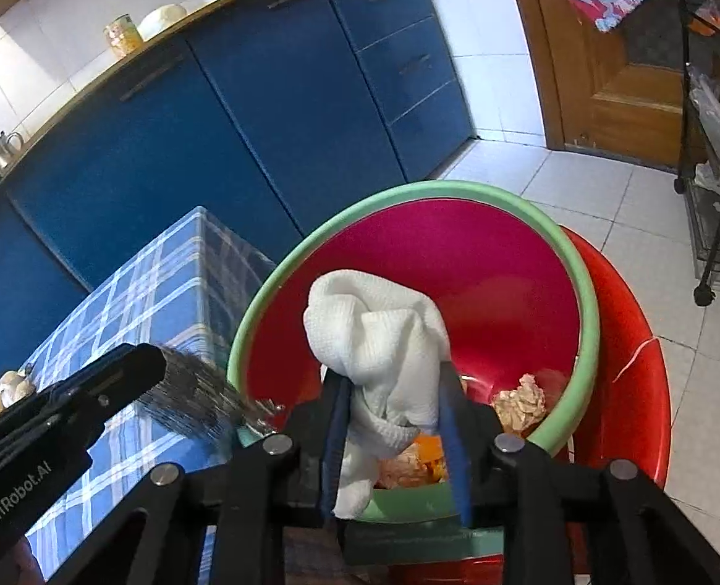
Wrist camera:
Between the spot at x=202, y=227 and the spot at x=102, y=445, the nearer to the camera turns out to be the spot at x=102, y=445.
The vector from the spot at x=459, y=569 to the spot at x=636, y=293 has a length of 68 centimeters.
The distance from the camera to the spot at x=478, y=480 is 7 centimeters.
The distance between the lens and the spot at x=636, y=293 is 67 centimeters.
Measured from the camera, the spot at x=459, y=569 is 32 centimeters away.
